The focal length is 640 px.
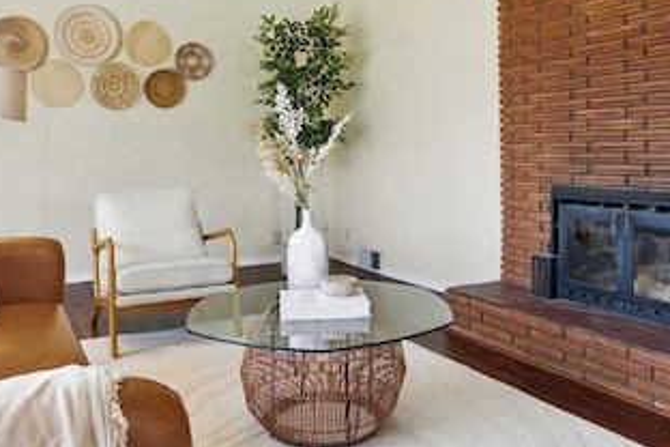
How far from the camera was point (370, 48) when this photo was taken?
17.4 feet

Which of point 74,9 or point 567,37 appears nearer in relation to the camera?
point 567,37

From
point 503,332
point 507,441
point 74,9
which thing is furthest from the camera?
point 74,9

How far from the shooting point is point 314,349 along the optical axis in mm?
2076

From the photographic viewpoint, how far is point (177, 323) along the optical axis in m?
3.95

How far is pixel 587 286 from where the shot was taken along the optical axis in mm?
3295

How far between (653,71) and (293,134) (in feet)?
5.87

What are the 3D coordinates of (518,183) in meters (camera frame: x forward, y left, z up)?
(3.77, -1.07, 0.25)

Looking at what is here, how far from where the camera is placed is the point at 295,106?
17.0 ft

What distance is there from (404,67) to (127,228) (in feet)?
7.96

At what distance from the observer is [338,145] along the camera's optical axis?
18.8 feet

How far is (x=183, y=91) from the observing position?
5283 mm

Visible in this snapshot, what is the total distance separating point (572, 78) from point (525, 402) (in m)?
1.73

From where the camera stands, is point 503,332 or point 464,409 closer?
point 464,409

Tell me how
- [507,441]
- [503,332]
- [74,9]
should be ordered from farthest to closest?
[74,9] > [503,332] > [507,441]

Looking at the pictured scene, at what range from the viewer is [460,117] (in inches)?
173

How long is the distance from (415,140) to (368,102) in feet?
2.37

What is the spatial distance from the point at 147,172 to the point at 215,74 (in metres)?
1.02

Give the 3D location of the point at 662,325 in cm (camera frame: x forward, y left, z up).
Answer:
(293, -145, -44)

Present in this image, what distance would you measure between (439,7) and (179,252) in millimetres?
2488

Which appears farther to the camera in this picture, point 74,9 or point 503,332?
point 74,9

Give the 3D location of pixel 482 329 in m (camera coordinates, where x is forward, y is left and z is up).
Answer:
(3.44, -0.77, -0.54)

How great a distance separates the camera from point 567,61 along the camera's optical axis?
11.2ft
